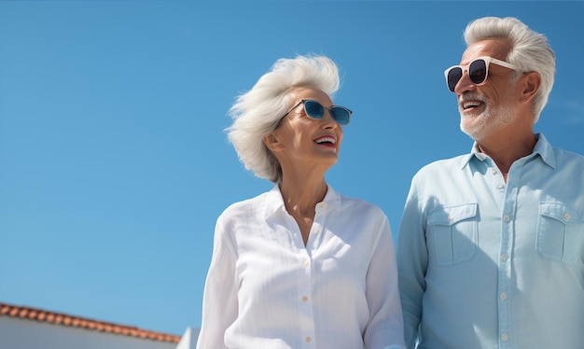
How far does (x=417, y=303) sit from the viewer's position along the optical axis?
4.47m

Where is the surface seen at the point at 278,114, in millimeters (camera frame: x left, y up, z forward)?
(80, 356, 4492)

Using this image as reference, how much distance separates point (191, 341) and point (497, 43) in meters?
7.14

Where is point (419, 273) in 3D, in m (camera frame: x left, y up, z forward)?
(-0.75, -0.59, 4.49)

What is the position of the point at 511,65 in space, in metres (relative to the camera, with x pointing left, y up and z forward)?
(-1.35, 0.67, 4.65)

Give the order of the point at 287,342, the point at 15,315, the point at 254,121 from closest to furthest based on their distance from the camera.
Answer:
the point at 287,342, the point at 254,121, the point at 15,315

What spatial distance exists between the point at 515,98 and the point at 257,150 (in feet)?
5.26

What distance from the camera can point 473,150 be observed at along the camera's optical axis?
183 inches

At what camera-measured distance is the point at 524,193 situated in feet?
14.1

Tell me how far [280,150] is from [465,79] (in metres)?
1.23

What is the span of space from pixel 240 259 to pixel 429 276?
3.66 feet

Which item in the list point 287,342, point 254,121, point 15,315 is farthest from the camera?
point 15,315

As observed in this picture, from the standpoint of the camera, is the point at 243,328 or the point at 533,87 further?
the point at 533,87

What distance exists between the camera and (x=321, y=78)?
465 cm

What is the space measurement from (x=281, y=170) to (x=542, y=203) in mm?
1545

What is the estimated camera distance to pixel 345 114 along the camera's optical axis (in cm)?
442

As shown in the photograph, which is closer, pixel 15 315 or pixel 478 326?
pixel 478 326

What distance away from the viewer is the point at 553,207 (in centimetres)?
425

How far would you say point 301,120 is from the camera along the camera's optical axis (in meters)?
4.38

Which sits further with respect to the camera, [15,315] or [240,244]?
[15,315]

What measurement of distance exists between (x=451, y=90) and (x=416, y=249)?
1035 millimetres

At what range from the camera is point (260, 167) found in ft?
15.4

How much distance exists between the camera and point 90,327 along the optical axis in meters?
16.9
